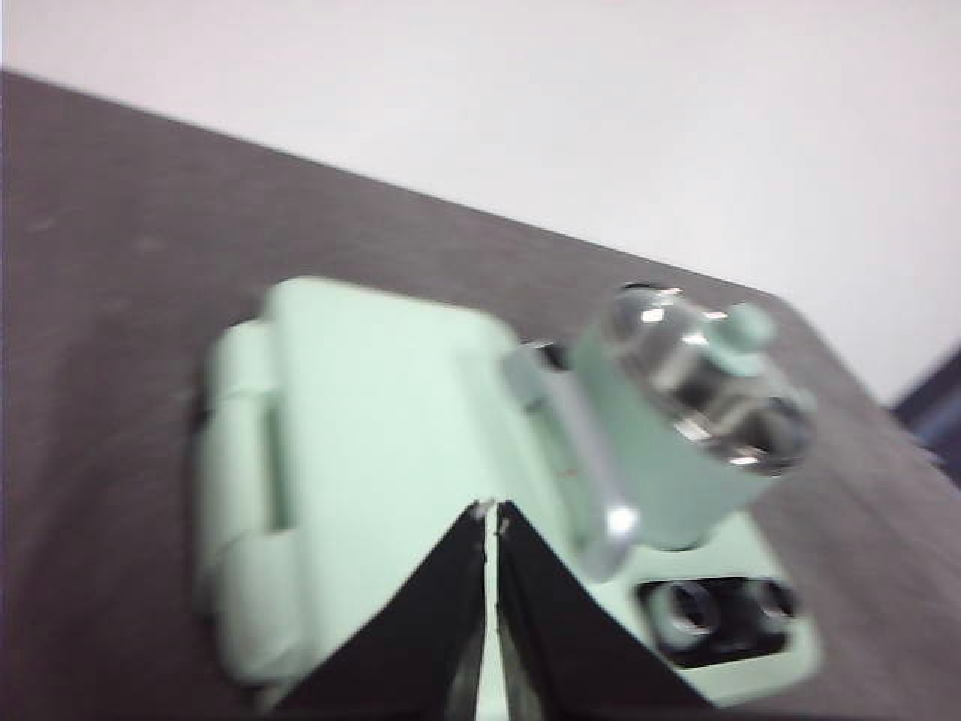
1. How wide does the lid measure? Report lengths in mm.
about 148 millimetres
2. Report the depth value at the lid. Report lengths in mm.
about 422 millimetres
